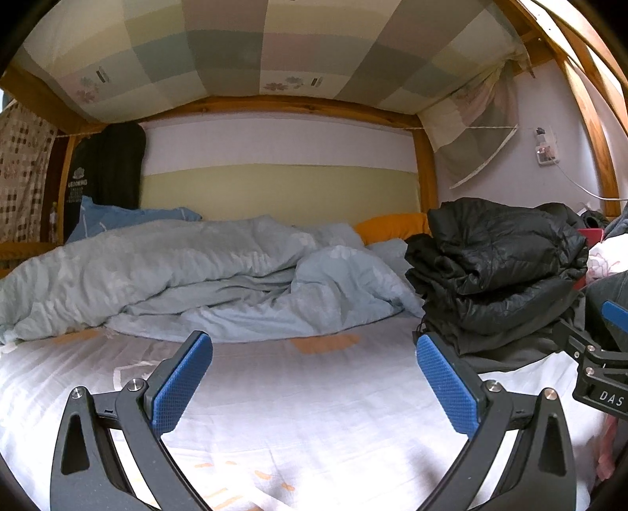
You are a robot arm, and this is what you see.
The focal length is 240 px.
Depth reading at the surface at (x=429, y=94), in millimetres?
848
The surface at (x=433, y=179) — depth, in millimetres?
1208
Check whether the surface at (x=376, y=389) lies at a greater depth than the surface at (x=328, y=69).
nope
